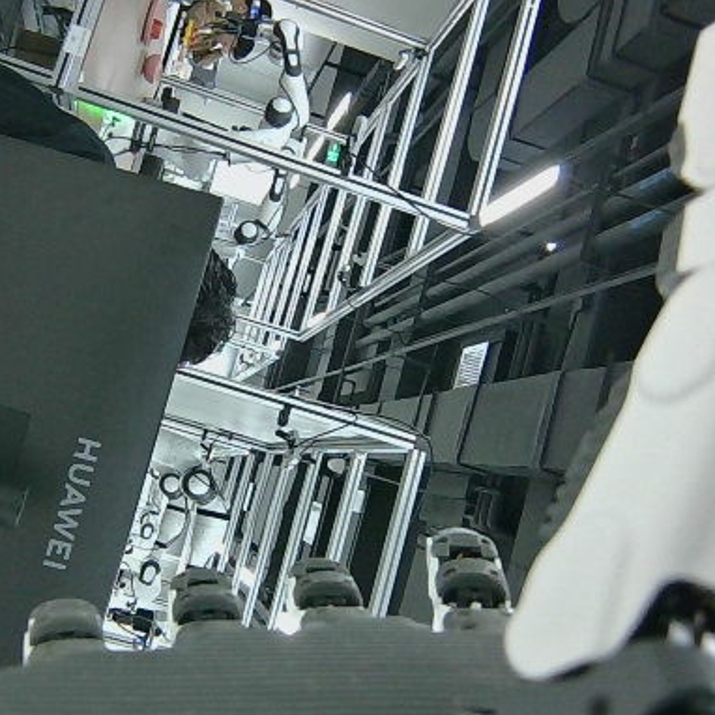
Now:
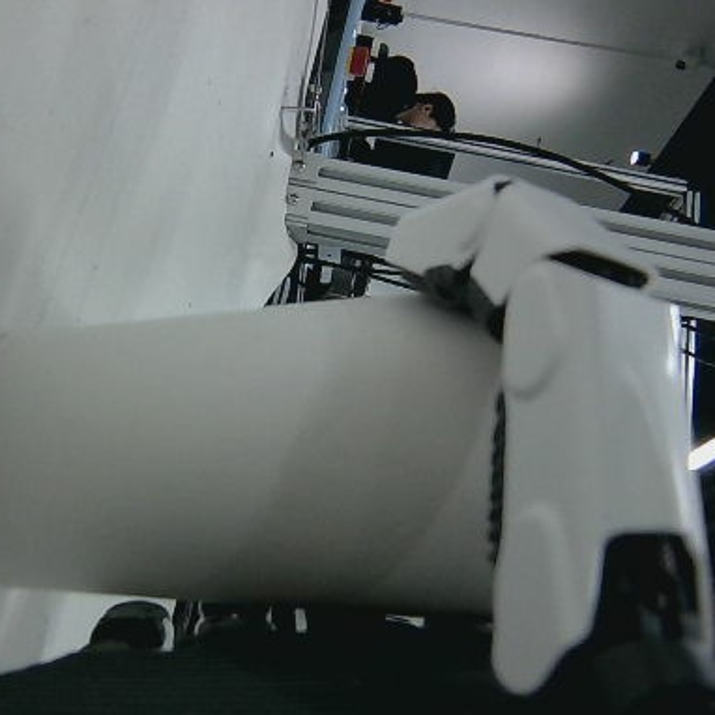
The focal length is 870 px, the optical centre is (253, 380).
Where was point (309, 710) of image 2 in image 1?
on the gripper
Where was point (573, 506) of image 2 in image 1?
moved
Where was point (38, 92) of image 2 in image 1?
out of view
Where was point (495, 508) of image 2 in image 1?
on the gripper
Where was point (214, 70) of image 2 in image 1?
out of view
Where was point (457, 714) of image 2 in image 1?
on the gripper
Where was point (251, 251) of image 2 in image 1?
out of view
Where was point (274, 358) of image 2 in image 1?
out of view
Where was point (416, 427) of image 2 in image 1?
out of view
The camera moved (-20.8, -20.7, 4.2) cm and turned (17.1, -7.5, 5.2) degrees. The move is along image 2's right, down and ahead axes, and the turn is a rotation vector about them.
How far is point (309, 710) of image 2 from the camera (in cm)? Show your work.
Same point in image 1: it moves with the camera, so can't triangulate
Depth by eye ~ 8.7 cm
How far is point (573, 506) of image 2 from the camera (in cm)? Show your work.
Same point in image 1: it moved, so can't triangulate
Depth by eye ~ 7.8 cm
